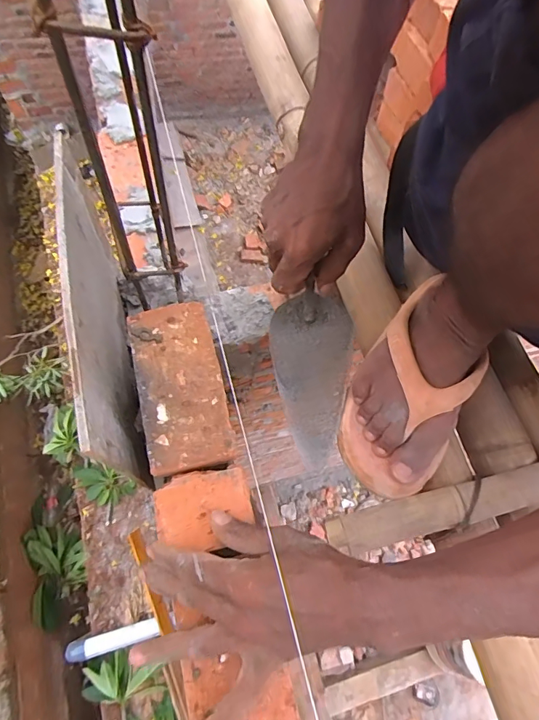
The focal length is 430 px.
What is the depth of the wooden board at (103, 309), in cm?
45.4
